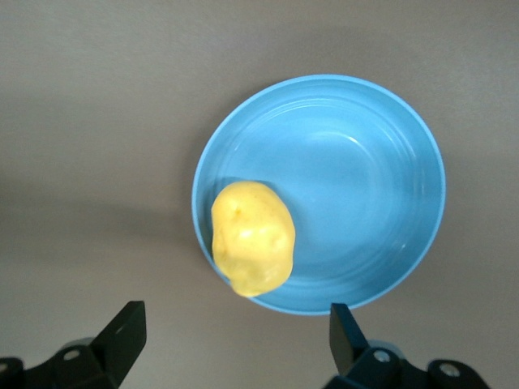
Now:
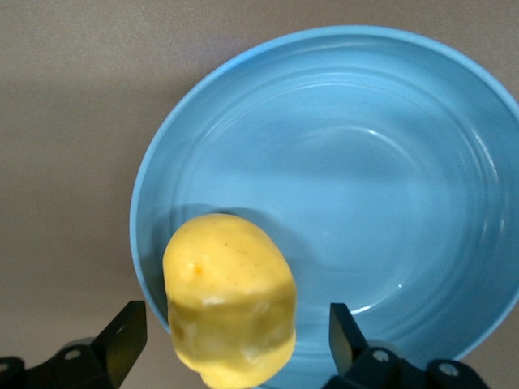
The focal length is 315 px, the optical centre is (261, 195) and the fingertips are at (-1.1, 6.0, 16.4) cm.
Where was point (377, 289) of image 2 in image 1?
[342, 243]
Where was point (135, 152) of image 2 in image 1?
[195, 141]
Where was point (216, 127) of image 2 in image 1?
[249, 127]
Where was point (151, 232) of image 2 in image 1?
[203, 192]
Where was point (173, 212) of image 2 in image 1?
[216, 182]
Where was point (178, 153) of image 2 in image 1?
[225, 143]
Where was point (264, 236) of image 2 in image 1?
[276, 196]
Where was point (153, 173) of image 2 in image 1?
[210, 154]
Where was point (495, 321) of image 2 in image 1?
[408, 270]
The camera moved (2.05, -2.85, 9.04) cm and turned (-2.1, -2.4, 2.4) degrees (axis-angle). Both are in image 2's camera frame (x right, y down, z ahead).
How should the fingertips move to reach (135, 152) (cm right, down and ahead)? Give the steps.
Same point in image 1: (195, 141)
Lens distortion: small
Corrected for the turn = (195, 141) rotated by (2.1, 2.4, -2.4) degrees = (206, 132)
Disparity in x = 206 - 135 = 71 px
Pixels from centre = 206 - 261 = -55 px
Depth = (focal length * move right - pixels from centre * move ahead) / disparity = (315 * 2.05 - (-55) * 9.04) / 71 = (645.75 - (-497.2)) / 71 = 1142.95 / 71 = 16.1 cm
Right of the camera = (x - centre x) * depth / focal length = (135 - 261) * 16.1 / 315 = -6.4 cm
Down from the camera = (y - centre y) * depth / focal length = (152 - 195) * 16.1 / 315 = -2.2 cm
Offset = (right, down, depth) - fingertips = (-6.4, -2.2, 16.1) - (-1.1, 6.0, 16.4) = (-5.3, -8.2, -0.3) cm
Between the fingers? no
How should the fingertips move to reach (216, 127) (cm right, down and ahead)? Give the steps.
Same point in image 1: (249, 127)
Lens distortion: small
Corrected for the turn = (249, 127) rotated by (2.1, 2.4, -2.4) degrees = (259, 115)
Disparity in x = 259 - 216 = 43 px
Pixels from centre = 259 - 261 = -2 px
Depth = (focal length * move right - pixels from centre * move ahead) / disparity = (315 * 2.05 - (-2) * 9.04) / 43 = (645.75 - (-18.08)) / 43 = 663.83 / 43 = 15.4 cm
Right of the camera = (x - centre x) * depth / focal length = (216 - 261) * 15.4 / 315 = -2.2 cm
Down from the camera = (y - centre y) * depth / focal length = (127 - 195) * 15.4 / 315 = -3.3 cm
Offset = (right, down, depth) - fingertips = (-2.2, -3.3, 15.4) - (-1.1, 6.0, 16.4) = (-1.1, -9.3, -1.0) cm
Between the fingers? no
